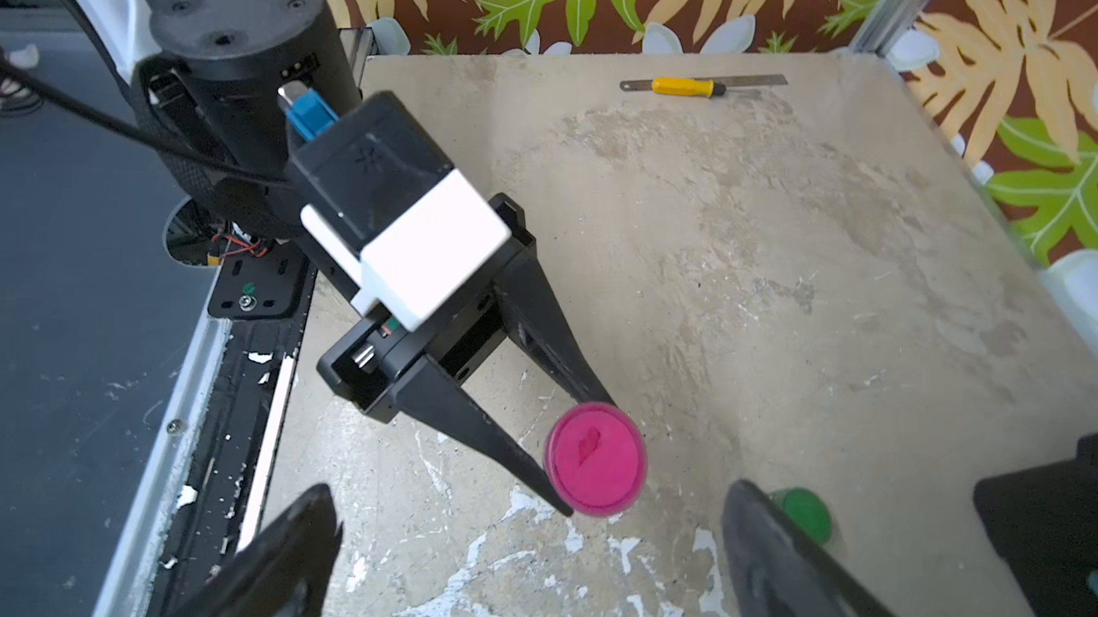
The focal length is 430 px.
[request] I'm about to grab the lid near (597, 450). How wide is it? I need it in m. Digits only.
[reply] 0.032
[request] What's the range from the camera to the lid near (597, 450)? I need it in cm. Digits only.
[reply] 14.3
